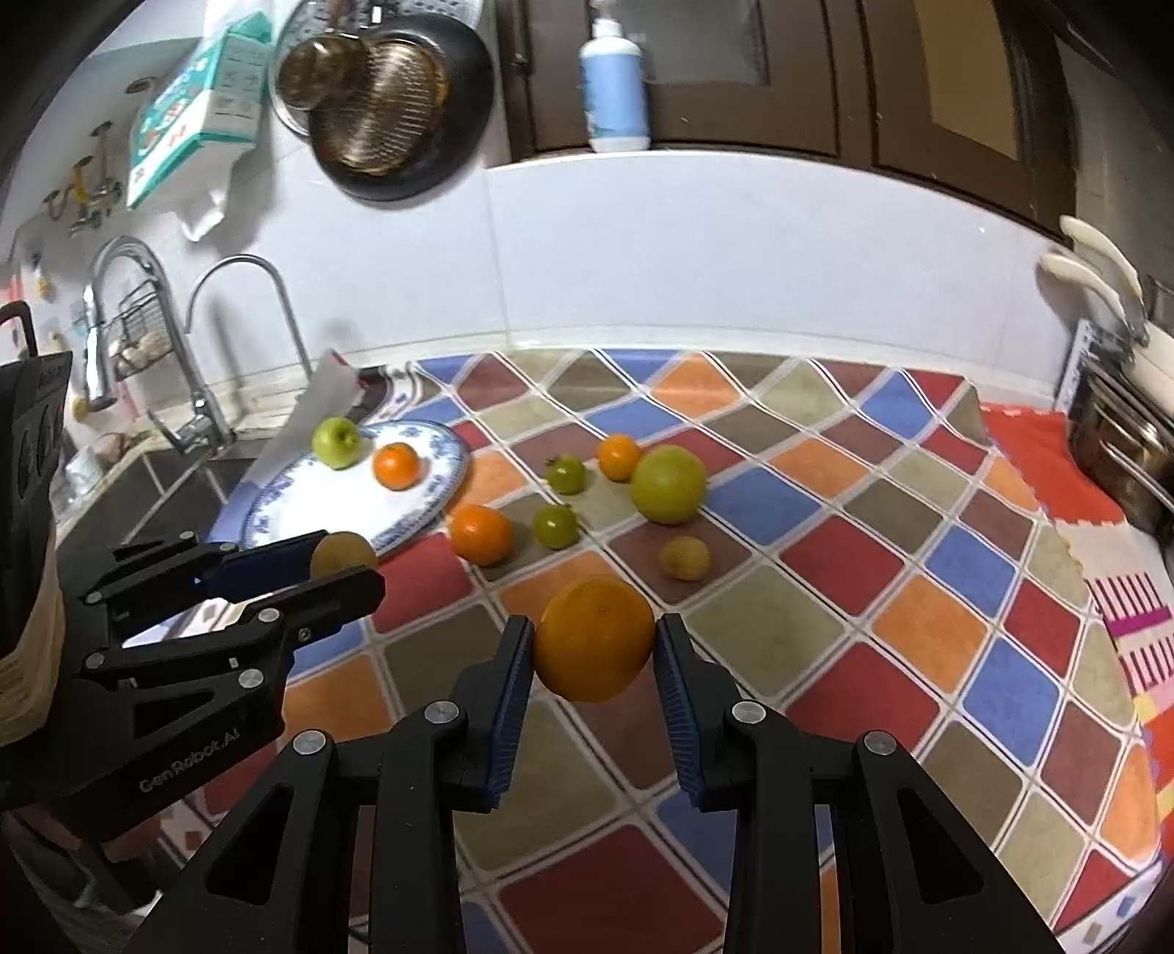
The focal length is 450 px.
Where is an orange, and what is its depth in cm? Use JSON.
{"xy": [595, 639], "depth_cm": 10.6}
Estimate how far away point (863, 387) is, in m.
0.39
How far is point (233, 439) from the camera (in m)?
0.54
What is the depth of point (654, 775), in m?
0.17
